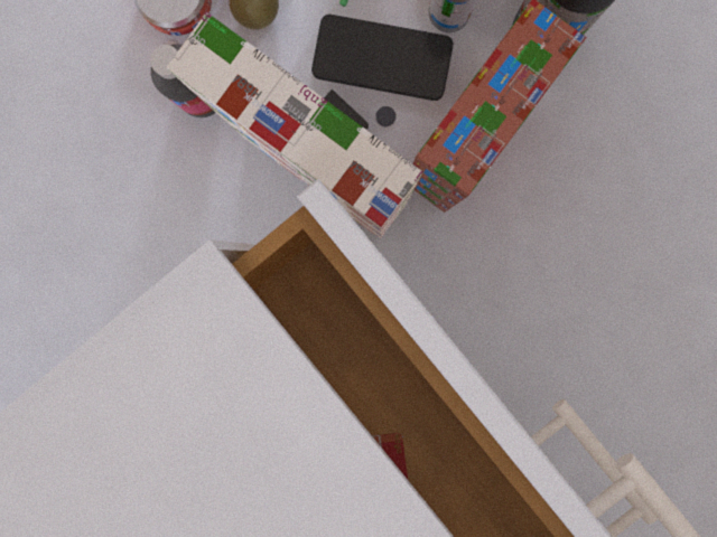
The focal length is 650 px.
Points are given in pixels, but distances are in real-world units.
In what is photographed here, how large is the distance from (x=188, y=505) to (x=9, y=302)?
2.051 feet

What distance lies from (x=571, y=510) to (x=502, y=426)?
0.046m

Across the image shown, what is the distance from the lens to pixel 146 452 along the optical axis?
10.77 inches

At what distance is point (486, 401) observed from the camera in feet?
0.906

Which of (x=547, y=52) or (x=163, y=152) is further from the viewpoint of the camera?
(x=163, y=152)

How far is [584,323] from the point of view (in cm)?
76.6

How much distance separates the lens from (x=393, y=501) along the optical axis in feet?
0.888

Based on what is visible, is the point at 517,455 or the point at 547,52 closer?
the point at 517,455

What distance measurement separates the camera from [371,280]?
0.277m

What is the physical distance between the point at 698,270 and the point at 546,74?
357 mm

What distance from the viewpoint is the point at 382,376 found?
1.286 feet

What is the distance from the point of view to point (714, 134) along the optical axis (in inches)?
29.85

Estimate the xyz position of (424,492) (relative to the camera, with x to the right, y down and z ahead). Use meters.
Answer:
(0.040, 0.135, 0.392)

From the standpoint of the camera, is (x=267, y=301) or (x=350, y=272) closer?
(x=350, y=272)

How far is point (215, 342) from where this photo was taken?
0.892ft

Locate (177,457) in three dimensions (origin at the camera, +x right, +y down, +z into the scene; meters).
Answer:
(-0.076, 0.079, 0.273)

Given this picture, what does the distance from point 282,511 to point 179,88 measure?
0.517m
